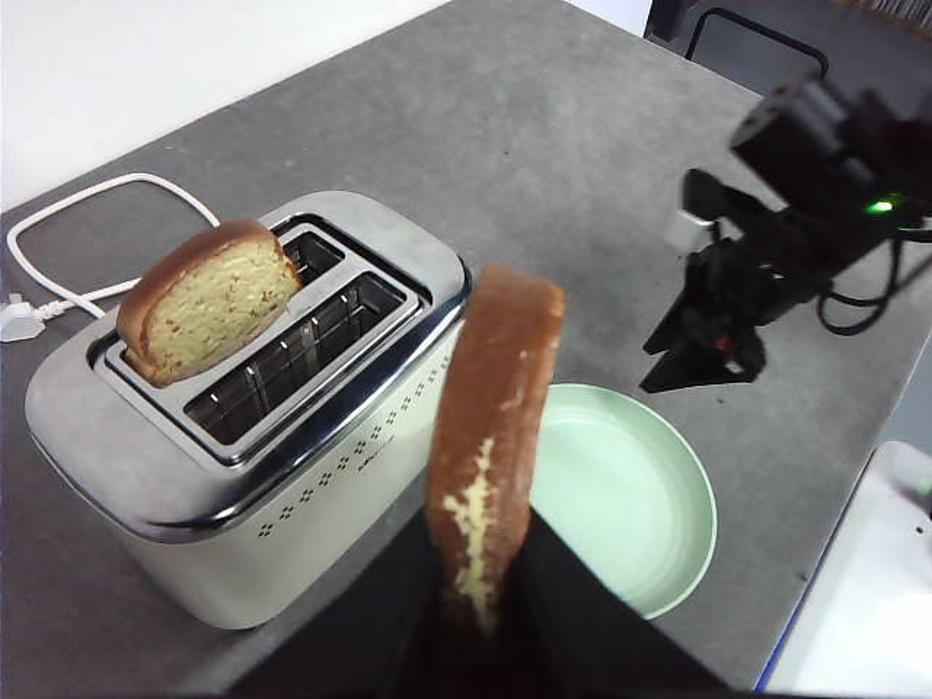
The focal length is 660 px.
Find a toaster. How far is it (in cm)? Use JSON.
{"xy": [238, 474], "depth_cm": 32.8}
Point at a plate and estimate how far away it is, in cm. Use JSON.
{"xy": [622, 488], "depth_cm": 54.7}
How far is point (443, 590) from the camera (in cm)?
9.5
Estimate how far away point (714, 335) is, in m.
0.50
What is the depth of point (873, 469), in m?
0.58
